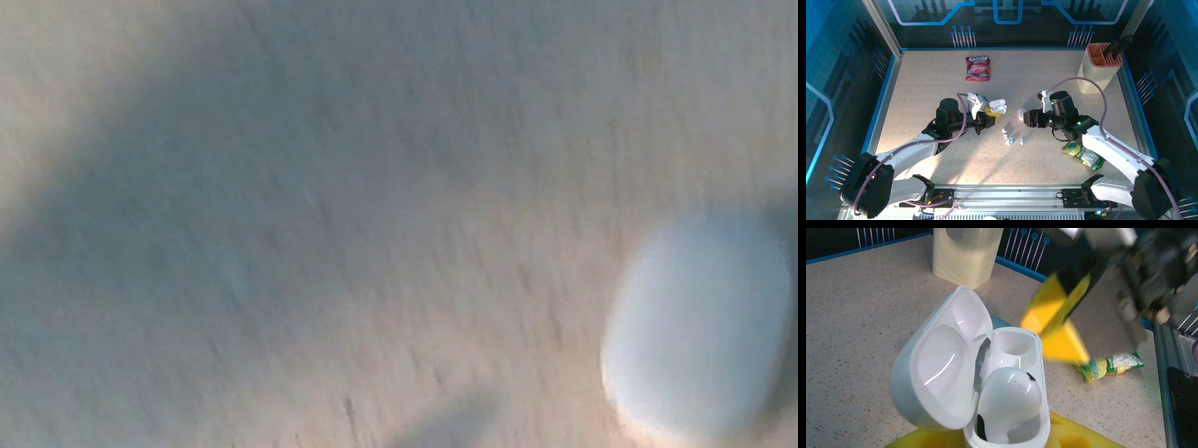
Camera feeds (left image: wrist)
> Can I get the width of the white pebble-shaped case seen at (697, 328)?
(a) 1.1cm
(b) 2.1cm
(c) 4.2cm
c
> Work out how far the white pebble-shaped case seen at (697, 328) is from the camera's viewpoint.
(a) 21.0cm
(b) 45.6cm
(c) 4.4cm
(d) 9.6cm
a
